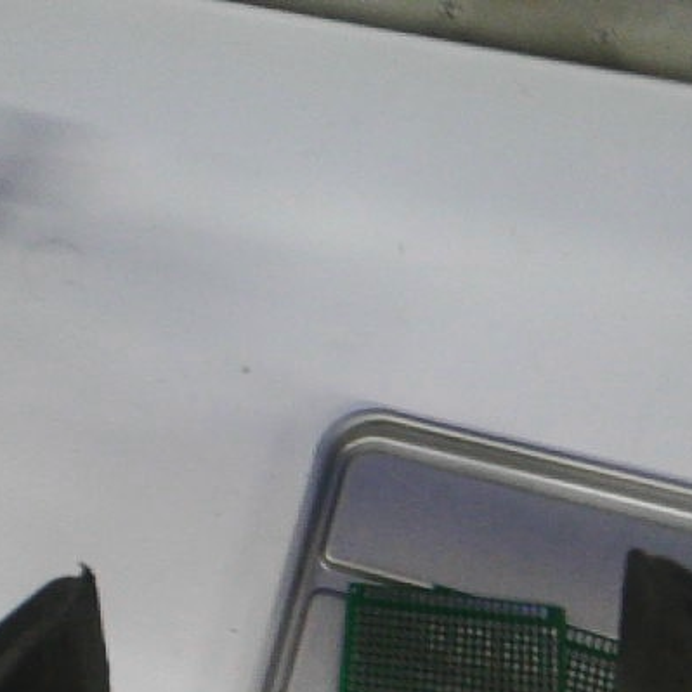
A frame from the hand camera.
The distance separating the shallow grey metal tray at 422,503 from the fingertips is 13.9 centimetres.
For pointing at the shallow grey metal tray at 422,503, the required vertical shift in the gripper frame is down.
